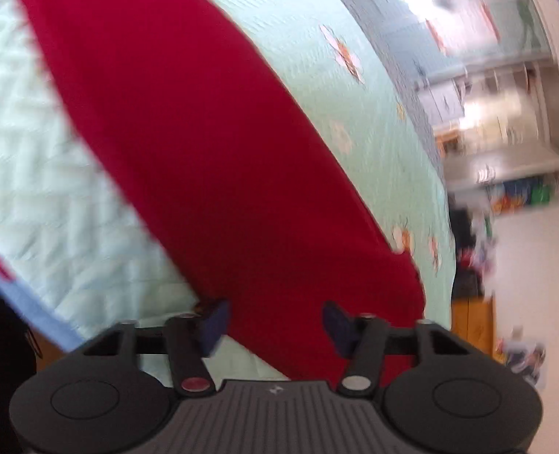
In this picture, how far from the camera is point (422, 422)? Report lengths in mm.
Answer:
around 42 millimeters
Are the camera and point (459, 143) separated by more than 2000 millimeters?
Answer:
yep
Point (484, 343) and point (445, 36): how much farther off is the second one? Report lengths in mm.
Answer:
around 451 millimeters
Is the separation between point (175, 141) and the camera under 82 millimeters?
Answer:
nope
Estimate how far from the lens point (263, 79) is. Report lengths in mm.
Answer:
around 206 millimeters
What is the distance between the camera and point (182, 205)? Report lengths in mm.
Answer:
around 146 millimeters
I'd like to know the distance between point (182, 205) and point (445, 36). Report lengths in mm.
Answer:
around 2445 millimeters
